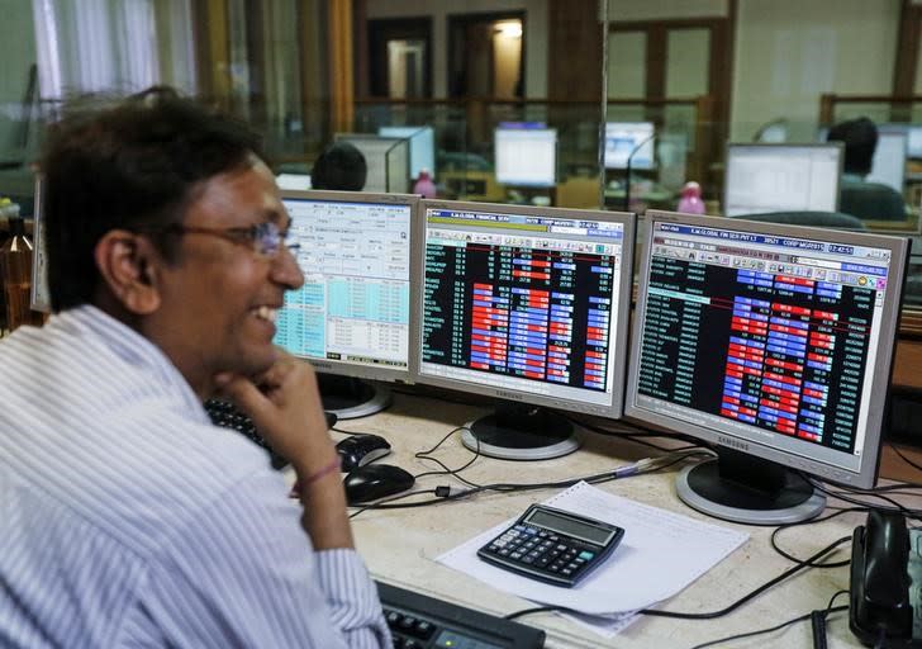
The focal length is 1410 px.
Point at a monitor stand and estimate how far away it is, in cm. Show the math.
Pixel: (749, 491)
Endpoints: (676, 478), (825, 502)
Apparent size = √((825 - 676)² + (502 - 478)²) = 151 px
True size ≈ 19.9 cm
Distance from the camera = focal length × true size / apparent size = 1410 × 19.9 / 151 = 185.8 cm
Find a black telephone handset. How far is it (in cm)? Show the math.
Pixel: (880, 582)
Endpoints: (880, 512), (882, 645)
Apparent size = √((882 - 880)² + (645 - 512)²) = 133 px
True size ≈ 14.5 cm
Distance from the camera = focal length × true size / apparent size = 1410 × 14.5 / 133 = 153.7 cm
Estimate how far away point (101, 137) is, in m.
1.332
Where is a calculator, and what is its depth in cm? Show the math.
Pixel: (552, 545)
Endpoints: (478, 550), (619, 541)
Apparent size = √((619 - 478)² + (550 - 541)²) = 141 px
True size ≈ 17.1 cm
Distance from the camera = focal length × true size / apparent size = 1410 × 17.1 / 141 = 171.0 cm
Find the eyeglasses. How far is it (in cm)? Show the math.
Pixel: (242, 236)
Endpoints: (148, 231), (299, 244)
Apparent size = √((299 - 148)² + (244 - 231)²) = 152 px
True size ≈ 14.9 cm
Distance from the camera = focal length × true size / apparent size = 1410 × 14.9 / 152 = 138.2 cm
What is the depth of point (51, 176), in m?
1.331
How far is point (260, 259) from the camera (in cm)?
137.9
